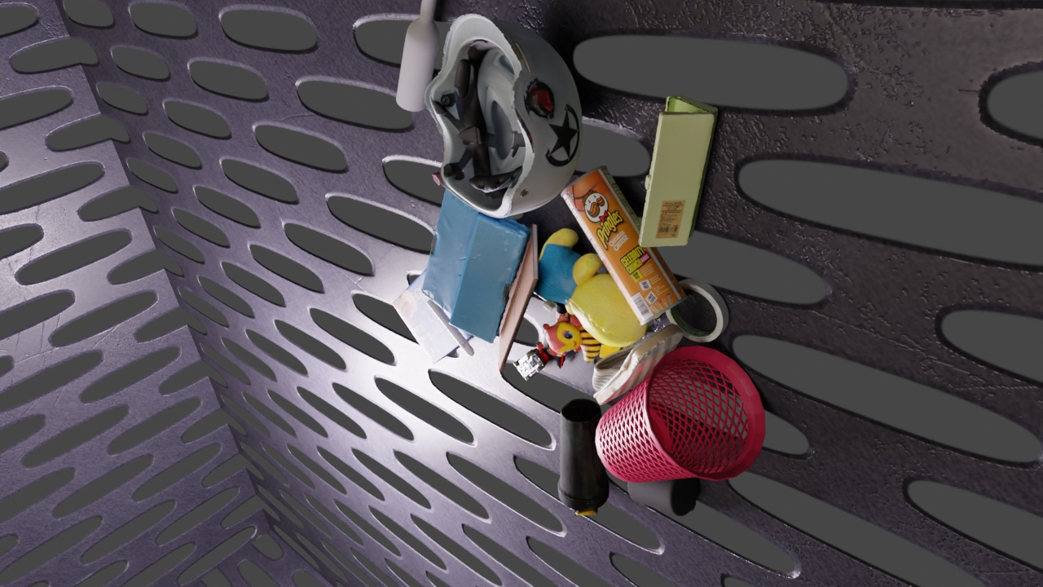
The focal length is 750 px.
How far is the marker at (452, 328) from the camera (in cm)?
139.3
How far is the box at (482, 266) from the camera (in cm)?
125.2
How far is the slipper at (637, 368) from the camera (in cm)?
109.5
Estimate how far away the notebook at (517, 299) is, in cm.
122.8
